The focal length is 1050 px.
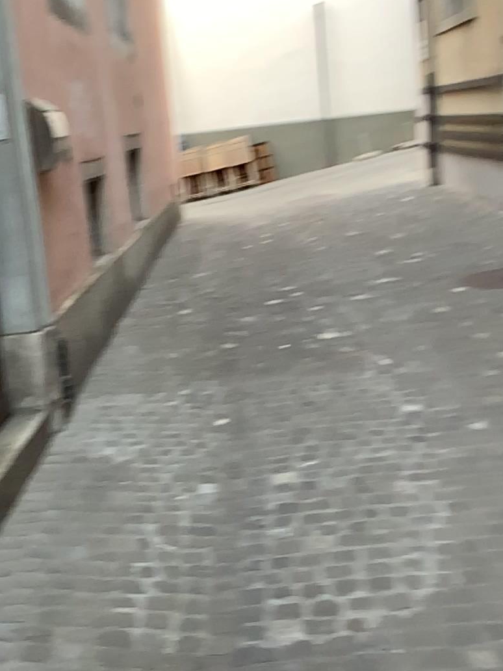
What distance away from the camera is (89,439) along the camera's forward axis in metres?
4.47

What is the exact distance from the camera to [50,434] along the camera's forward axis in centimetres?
447

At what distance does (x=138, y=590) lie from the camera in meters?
3.18

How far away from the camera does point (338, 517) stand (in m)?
3.62

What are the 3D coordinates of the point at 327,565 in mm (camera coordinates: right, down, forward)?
(235, 711, 3274)

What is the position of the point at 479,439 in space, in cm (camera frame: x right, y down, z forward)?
(90, 41, 419)

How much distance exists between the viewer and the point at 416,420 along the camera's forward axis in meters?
4.50

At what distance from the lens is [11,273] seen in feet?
14.3

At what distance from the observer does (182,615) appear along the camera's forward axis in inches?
119

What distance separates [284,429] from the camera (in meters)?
4.56

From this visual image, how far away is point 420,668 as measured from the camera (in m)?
2.68
